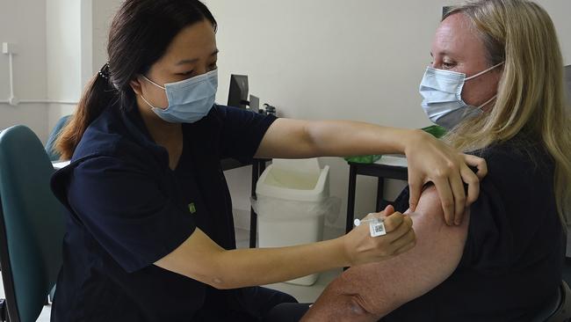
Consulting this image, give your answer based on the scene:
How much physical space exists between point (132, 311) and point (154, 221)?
228 millimetres

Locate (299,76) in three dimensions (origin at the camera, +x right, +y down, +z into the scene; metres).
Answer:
(0.10, -0.62, 3.34)

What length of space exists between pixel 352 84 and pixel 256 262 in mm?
2521

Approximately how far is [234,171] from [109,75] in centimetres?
265

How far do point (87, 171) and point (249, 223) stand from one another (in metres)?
2.86

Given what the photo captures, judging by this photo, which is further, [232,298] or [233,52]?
[233,52]

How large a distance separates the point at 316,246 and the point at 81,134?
61 cm

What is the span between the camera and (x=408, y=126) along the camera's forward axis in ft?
9.96

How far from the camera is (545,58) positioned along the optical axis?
35.4 inches

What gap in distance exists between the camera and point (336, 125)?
3.93 ft

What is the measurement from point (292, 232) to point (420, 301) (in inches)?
72.3

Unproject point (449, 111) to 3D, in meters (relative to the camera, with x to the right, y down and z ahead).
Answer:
(0.41, -0.12, 1.13)

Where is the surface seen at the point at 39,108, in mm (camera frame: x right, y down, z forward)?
(-2081, -443, 3840)

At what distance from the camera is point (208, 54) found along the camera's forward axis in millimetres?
1032

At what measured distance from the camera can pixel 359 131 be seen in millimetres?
1139

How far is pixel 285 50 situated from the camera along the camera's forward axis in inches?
133

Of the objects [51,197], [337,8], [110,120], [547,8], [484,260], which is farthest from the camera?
[337,8]

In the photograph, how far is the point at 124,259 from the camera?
32.8 inches

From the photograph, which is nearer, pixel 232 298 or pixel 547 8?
pixel 232 298

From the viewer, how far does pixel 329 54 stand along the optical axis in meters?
3.21

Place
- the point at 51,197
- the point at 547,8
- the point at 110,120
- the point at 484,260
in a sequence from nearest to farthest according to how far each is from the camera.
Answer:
the point at 484,260 → the point at 110,120 → the point at 51,197 → the point at 547,8

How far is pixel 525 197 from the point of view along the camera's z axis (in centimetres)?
78

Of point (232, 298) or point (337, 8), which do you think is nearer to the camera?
point (232, 298)
